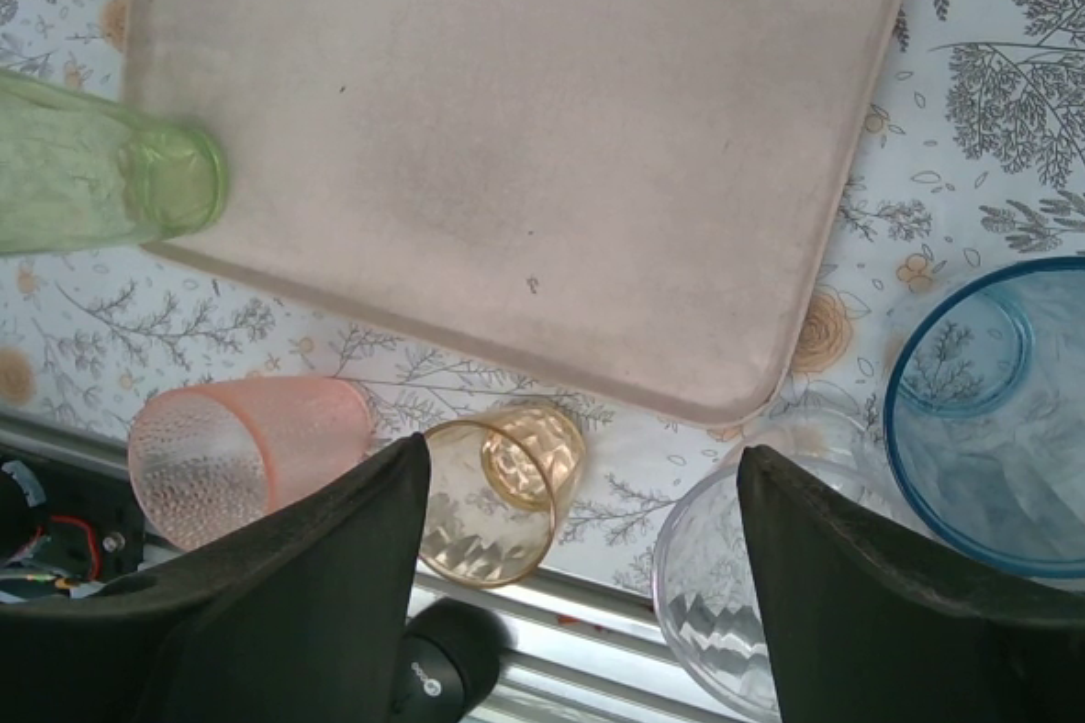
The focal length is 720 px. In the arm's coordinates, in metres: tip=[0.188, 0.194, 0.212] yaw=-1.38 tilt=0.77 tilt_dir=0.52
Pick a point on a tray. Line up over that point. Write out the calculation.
Tray: at (548, 153)
Where the gripper would land: (715, 346)
Gap right in the picture ≈ -0.081 m
Gap up in the picture ≈ 0.089 m
Picture right, in the arm's axes = (cos(yaw), sin(yaw)) = (cos(-1.38), sin(-1.38)) = (0.190, -0.982)
Picture up, in the arm's axes = (-sin(yaw), cos(yaw)) = (0.982, 0.190)
Move = gap right × picture right + gap up × picture up = -0.081 × (0.190, -0.982) + 0.089 × (0.982, 0.190) = (0.072, 0.096) m
Goal = tip + move = (0.188, 0.194) + (0.072, 0.096) = (0.260, 0.290) m
Distance to move = √(0.072² + 0.096²) = 0.120 m
Already lined up (within 0.02 m)? 0.120 ≥ 0.02, so no
